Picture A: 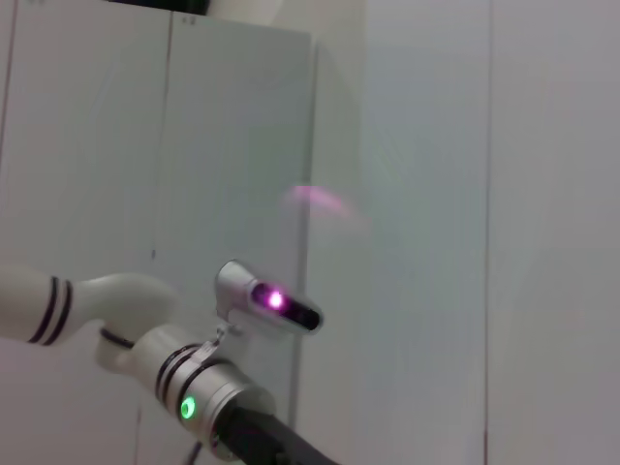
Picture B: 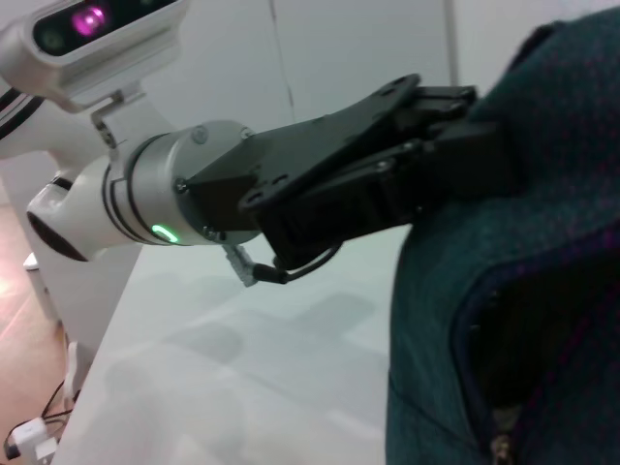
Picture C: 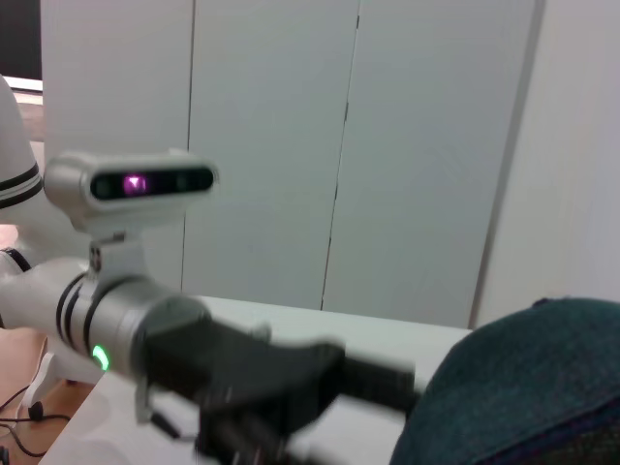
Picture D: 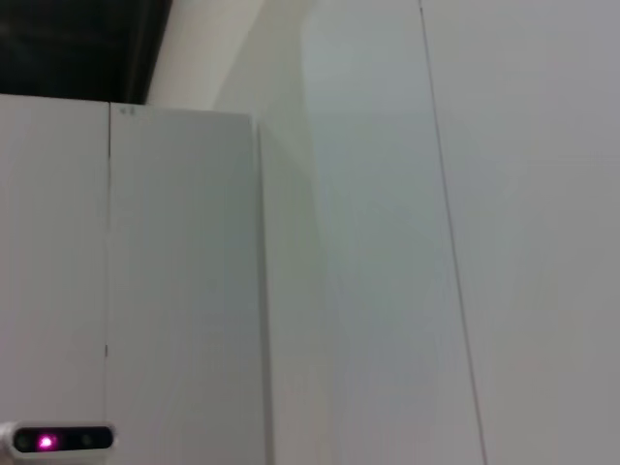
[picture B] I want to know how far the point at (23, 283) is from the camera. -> 7.7 ft.
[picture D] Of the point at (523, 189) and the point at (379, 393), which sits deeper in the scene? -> The point at (379, 393).
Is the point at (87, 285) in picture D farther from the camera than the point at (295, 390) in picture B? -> Yes.
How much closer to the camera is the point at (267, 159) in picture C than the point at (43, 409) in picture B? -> 1.1 ft.
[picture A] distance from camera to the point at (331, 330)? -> 3.7 ft.
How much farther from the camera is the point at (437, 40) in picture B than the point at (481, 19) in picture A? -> 1.3 ft.
